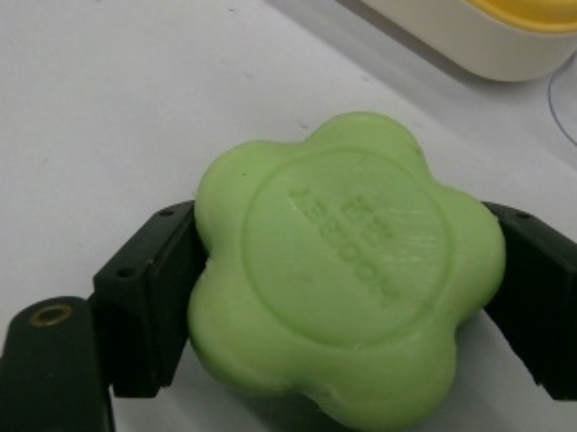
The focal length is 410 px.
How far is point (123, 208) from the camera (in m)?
0.113
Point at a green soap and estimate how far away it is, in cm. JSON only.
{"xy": [355, 265], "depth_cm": 6.2}
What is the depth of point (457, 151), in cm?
12.3
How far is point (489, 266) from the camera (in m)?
0.066
